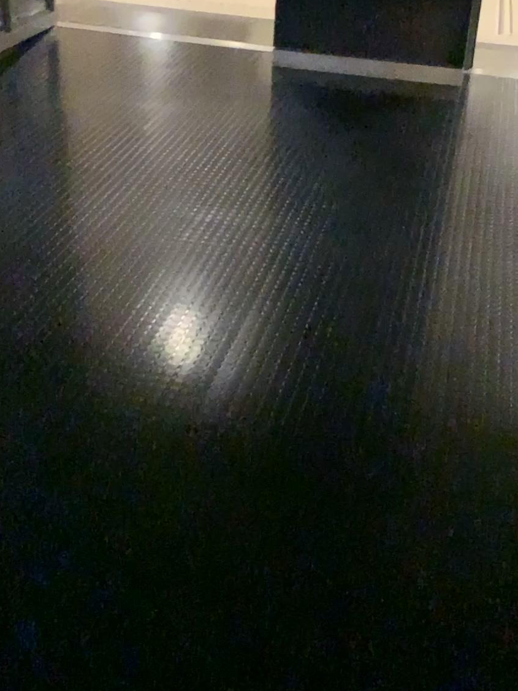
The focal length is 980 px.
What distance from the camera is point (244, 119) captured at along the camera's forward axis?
4355 millimetres

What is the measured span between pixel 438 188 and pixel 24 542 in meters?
2.30

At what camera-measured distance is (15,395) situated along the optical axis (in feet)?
8.24

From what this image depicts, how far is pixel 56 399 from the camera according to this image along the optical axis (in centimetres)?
251

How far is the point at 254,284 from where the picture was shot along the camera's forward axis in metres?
3.05

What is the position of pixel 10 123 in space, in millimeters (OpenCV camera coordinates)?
(-1065, -949, 4193)

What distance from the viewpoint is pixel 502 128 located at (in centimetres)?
440

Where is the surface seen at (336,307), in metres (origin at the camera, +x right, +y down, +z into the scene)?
(0.24, -0.11, 2.95)

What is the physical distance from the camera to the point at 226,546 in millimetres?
2073

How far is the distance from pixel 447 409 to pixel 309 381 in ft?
1.22

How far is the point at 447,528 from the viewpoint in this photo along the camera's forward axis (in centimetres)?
215

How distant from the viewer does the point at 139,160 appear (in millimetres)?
3882

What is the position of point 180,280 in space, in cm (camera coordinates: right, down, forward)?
(-24, -20, 305)

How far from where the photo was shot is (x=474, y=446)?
240 centimetres
